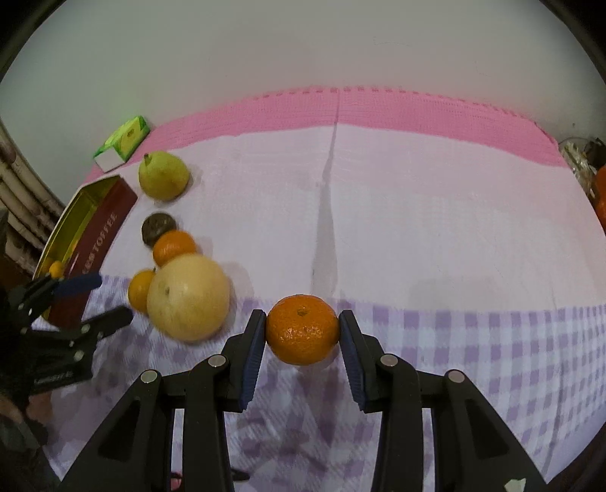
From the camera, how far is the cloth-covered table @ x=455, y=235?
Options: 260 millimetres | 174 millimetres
174 millimetres
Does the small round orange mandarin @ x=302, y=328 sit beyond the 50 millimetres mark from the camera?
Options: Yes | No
Yes
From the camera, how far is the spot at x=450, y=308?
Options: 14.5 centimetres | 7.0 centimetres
14.5 centimetres
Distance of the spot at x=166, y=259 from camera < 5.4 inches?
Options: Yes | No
No
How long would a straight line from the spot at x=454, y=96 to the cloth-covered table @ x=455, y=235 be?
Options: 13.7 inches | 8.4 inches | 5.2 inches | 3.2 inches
13.7 inches
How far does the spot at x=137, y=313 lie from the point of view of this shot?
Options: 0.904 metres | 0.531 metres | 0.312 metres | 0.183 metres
0.183 metres
